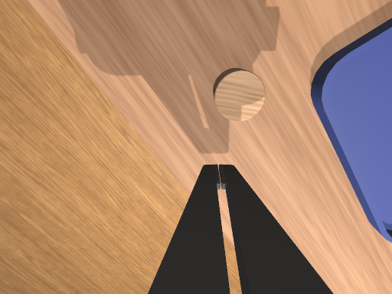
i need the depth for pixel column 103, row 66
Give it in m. Around 0.135 metres.
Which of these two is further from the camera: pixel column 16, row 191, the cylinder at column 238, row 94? Pixel column 16, row 191.
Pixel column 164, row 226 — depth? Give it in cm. Around 119.3 centimetres.
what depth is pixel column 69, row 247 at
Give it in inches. Around 50.0 inches.
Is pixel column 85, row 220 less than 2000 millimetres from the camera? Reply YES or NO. YES.
